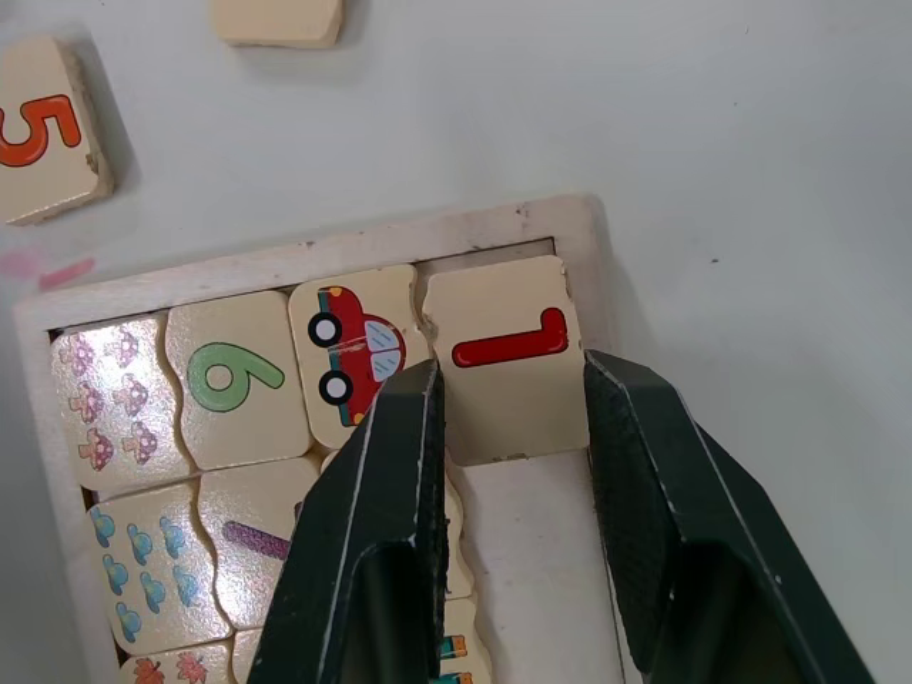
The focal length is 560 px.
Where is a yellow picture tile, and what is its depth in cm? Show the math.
Location: (230, 348)
Endpoints: (222, 300), (249, 461)
Span in pixels = sqrt((249 - 222)^2 + (461 - 300)^2) = 163 px
Real span ≈ 3.4 cm
Depth = focal length * real span / span in pixels = 560 * 3.4 / 163 = 11.7 cm
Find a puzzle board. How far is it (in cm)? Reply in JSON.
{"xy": [567, 587], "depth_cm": 11.6}
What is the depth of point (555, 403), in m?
0.10
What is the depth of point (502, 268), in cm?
9.9
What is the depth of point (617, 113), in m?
0.11
